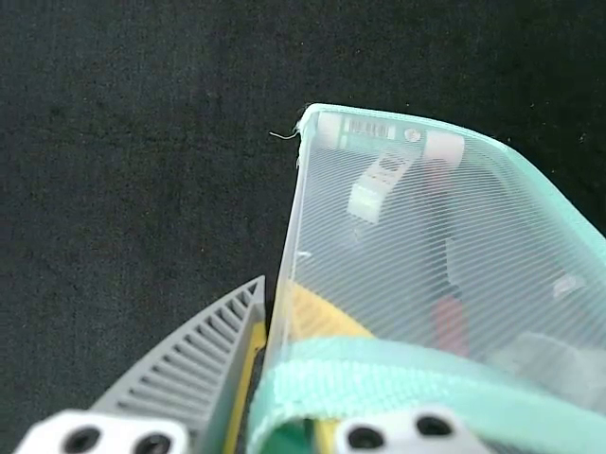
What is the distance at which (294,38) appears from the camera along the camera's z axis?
31.6 centimetres

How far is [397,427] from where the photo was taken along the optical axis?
0.075 metres

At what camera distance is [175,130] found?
30.9 centimetres

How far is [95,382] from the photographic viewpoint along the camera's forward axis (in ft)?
0.968

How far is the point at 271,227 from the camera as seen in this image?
305mm

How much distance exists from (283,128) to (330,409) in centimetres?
24.9

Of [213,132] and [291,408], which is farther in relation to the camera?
[213,132]

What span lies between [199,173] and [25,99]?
0.136m

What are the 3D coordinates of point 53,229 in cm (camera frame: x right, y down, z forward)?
(-16.7, 0.5, 30.2)

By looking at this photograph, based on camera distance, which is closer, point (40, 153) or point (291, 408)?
point (291, 408)

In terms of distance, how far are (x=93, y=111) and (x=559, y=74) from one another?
0.340m

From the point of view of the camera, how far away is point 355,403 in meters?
0.087

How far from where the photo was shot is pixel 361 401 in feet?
0.286

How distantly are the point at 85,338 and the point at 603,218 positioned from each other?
37.7 cm

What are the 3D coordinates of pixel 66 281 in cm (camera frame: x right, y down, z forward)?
(-15.6, 4.1, 30.0)

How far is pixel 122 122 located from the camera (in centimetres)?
30.9

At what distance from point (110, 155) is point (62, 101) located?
0.053m

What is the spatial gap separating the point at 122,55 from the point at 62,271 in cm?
16.0

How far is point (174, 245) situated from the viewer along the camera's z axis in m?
0.302

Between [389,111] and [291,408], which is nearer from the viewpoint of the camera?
[291,408]

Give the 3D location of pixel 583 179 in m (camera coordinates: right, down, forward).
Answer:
(0.211, -0.031, 0.314)
